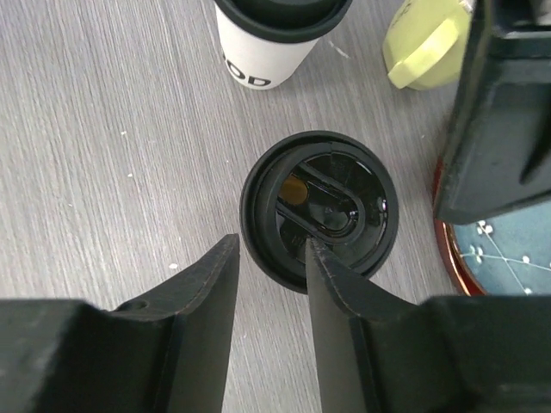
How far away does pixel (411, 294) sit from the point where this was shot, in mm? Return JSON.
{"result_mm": 305}
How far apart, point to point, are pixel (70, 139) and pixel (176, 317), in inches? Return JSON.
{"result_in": 10.0}
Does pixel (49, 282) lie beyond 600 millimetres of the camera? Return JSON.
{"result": false}
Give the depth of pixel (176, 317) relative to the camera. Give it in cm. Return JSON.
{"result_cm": 6.3}
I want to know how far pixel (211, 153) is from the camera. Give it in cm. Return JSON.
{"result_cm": 28.1}
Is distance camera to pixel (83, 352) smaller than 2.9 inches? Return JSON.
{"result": true}
